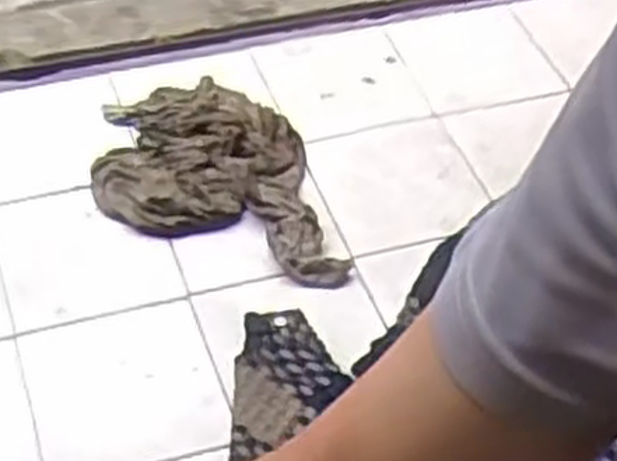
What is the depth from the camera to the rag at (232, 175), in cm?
129.2
